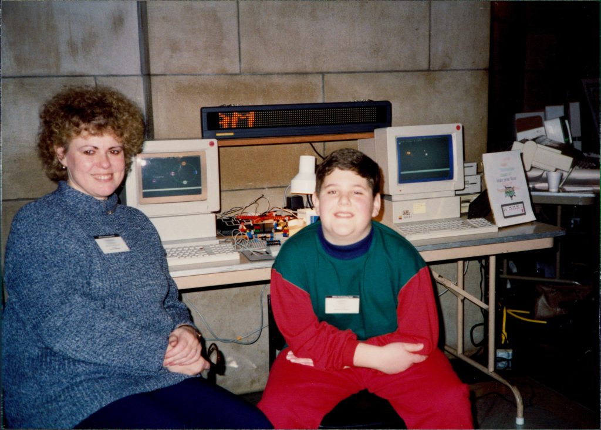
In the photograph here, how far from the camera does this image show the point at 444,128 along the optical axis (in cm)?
289

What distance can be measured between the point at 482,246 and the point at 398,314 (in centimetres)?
98

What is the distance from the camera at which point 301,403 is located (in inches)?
67.9

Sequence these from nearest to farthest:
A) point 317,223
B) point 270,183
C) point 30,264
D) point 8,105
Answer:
1. point 30,264
2. point 317,223
3. point 8,105
4. point 270,183

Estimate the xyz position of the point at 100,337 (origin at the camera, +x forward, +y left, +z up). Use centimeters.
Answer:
(158, 62, -38)

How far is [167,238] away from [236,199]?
63 cm

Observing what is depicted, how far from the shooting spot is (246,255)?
2.40 metres

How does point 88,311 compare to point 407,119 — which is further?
point 407,119

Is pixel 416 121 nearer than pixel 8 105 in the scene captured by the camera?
No

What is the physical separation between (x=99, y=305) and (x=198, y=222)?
1027 millimetres

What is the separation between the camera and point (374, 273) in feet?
6.07

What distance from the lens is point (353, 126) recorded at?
2.88 m

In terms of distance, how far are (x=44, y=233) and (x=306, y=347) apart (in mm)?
943

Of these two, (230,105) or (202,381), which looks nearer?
(202,381)

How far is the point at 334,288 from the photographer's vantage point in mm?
1864

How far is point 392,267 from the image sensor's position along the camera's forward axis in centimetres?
186

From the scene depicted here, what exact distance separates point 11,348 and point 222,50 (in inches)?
76.5

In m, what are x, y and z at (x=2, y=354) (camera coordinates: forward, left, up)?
(1.62, 0.95, -0.44)

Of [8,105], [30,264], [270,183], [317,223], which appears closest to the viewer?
[30,264]

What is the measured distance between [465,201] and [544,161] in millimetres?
739

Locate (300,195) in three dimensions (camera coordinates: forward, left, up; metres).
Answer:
(3.10, 0.00, 0.12)

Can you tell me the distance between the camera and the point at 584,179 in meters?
3.42

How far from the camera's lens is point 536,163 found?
3.47m
